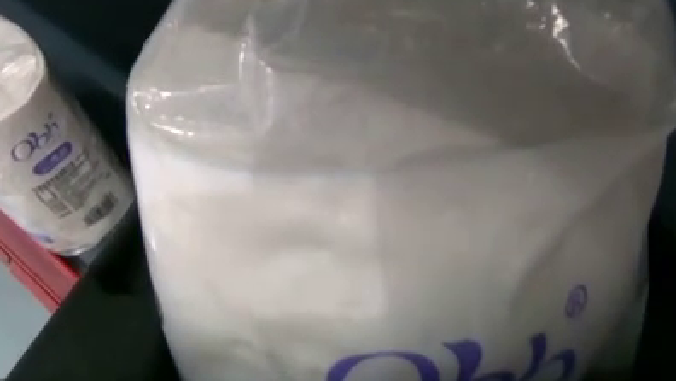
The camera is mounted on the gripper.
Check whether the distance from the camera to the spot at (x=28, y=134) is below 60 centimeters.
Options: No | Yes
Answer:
Yes
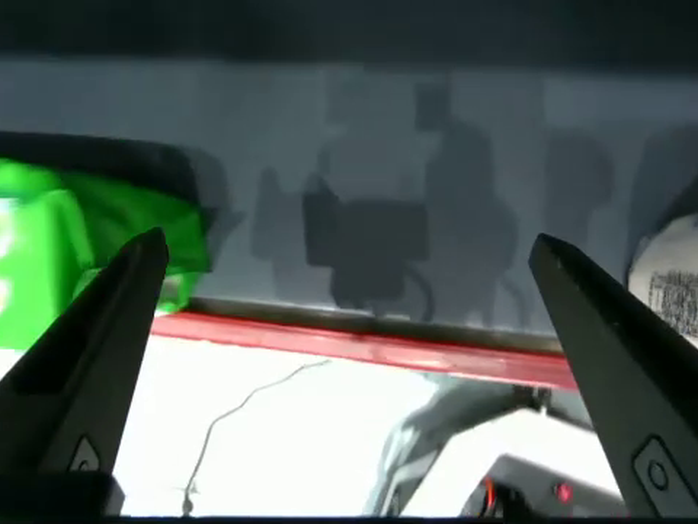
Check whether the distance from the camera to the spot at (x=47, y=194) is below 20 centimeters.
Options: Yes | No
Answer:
Yes
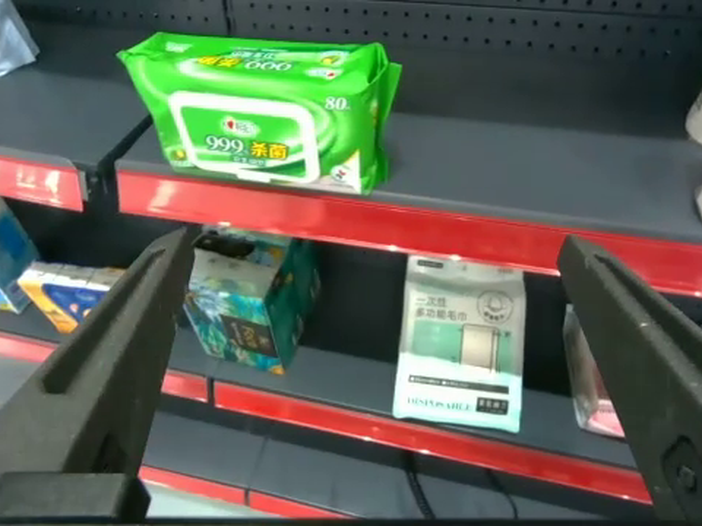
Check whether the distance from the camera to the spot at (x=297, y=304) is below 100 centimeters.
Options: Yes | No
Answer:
Yes
